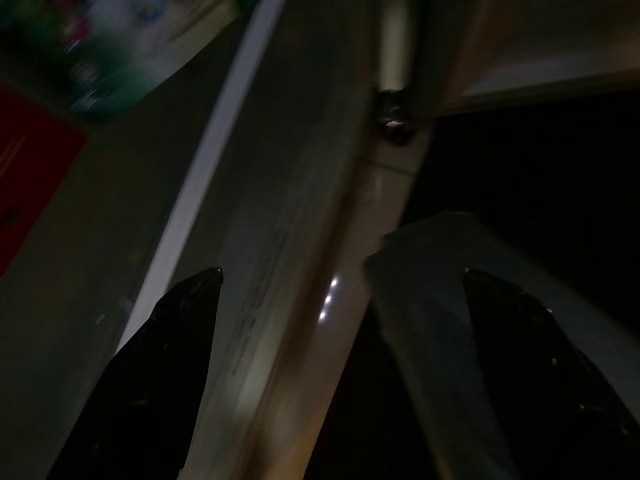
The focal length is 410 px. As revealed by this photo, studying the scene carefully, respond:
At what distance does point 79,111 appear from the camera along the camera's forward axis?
170 millimetres

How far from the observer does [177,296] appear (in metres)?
0.091

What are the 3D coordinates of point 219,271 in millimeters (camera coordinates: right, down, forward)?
(-28, 9, 109)

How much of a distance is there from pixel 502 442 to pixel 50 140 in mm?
194

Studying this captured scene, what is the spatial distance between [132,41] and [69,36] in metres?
0.023

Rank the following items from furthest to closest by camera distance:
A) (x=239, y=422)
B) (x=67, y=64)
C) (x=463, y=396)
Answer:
(x=239, y=422) > (x=67, y=64) > (x=463, y=396)

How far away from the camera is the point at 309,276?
0.414 meters

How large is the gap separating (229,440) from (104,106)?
285 mm

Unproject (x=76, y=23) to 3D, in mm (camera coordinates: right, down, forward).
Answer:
(-99, -85, 160)

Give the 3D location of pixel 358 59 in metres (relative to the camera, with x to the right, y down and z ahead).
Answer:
(0.032, -0.160, 0.363)

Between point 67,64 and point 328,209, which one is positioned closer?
point 67,64

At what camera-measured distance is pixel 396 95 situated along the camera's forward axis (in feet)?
1.392

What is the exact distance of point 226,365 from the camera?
313 millimetres

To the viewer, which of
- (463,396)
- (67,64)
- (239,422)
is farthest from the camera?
(239,422)

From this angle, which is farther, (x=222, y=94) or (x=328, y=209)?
(x=328, y=209)

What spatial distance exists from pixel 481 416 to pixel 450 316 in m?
0.032

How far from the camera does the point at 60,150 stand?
174mm

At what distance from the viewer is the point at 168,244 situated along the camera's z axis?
16.8 cm

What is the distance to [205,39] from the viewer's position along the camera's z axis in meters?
0.181

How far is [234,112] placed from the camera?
178mm

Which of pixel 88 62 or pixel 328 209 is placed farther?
pixel 328 209

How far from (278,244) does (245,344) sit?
0.087 m

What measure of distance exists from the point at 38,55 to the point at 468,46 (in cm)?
28.5
